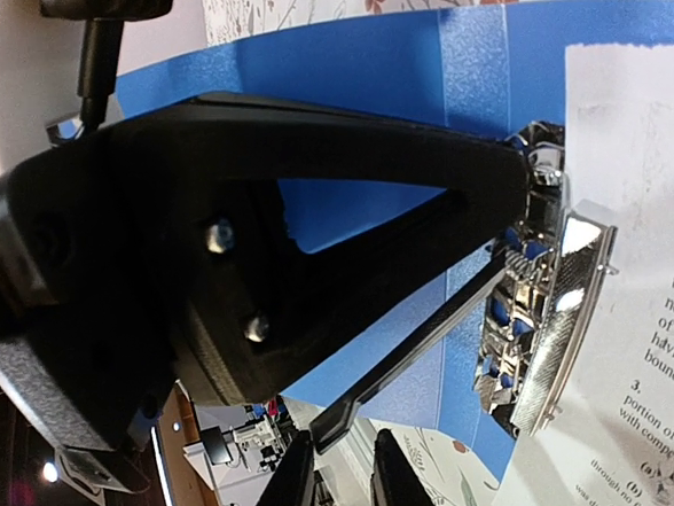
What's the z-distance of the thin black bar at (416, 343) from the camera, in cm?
Close to 8.6 centimetres.
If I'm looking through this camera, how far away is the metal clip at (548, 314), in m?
Its depth is about 0.081 metres.
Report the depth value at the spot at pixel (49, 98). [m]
It's roughly 0.069 metres from the lens.
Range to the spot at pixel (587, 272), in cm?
Estimated at 7.0 centimetres.
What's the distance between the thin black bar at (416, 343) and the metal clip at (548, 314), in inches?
The distance is about 1.3 inches.
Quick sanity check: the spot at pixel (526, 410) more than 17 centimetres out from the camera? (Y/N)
N
